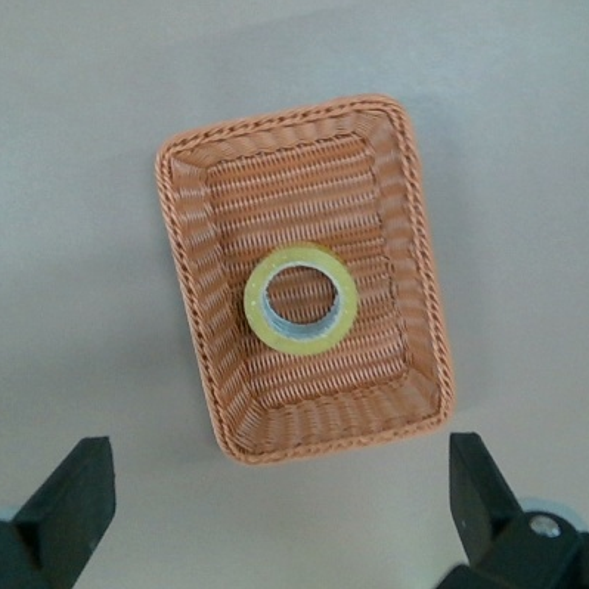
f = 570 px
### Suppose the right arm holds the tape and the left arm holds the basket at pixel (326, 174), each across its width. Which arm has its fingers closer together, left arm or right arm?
right arm

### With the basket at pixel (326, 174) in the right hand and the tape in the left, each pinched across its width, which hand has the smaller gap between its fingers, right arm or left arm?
left arm

